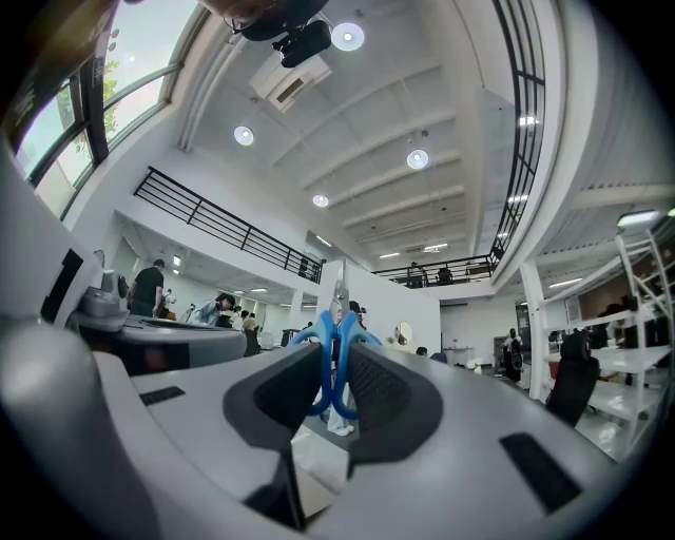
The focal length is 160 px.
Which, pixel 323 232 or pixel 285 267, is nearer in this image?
pixel 285 267

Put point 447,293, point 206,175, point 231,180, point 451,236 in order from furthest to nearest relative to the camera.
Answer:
point 451,236
point 447,293
point 231,180
point 206,175

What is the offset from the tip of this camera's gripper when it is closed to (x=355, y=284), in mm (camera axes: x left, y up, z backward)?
(-532, -545, -4719)

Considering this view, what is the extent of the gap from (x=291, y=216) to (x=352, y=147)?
3.048 metres

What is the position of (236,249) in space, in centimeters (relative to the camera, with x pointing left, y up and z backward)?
(256.2, 39.0, -353.2)

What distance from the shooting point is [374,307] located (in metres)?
4.194

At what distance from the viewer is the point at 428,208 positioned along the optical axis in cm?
533.7

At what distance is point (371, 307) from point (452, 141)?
5232 mm

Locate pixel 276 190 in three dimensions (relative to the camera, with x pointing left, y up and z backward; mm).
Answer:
(2125, 2554, -4885)

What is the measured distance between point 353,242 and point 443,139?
5589 millimetres

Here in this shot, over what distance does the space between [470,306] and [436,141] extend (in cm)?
521.5

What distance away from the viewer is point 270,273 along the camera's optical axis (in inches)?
168.35

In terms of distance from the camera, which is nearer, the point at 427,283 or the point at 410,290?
the point at 410,290

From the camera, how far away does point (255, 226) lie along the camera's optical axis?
4290 millimetres

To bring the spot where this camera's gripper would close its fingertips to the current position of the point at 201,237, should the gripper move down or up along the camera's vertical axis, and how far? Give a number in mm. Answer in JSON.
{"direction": "up", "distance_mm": 664}

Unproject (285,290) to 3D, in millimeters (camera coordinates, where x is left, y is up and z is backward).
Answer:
(1915, -913, -5400)

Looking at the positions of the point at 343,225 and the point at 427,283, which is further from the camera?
the point at 343,225

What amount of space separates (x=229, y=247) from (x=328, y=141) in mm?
3939

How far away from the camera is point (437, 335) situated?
3.084 metres

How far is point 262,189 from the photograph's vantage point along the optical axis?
449.3cm

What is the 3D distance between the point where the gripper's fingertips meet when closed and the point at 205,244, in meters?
4.150

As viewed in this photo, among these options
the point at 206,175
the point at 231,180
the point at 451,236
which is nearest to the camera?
the point at 206,175

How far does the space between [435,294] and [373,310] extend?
210.5 cm

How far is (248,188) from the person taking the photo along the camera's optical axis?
163.19 inches

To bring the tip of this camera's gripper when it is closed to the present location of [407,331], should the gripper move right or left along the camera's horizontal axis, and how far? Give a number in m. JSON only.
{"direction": "right", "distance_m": 1.676}

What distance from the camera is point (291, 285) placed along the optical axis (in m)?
4.857

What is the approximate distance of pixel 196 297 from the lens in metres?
5.065
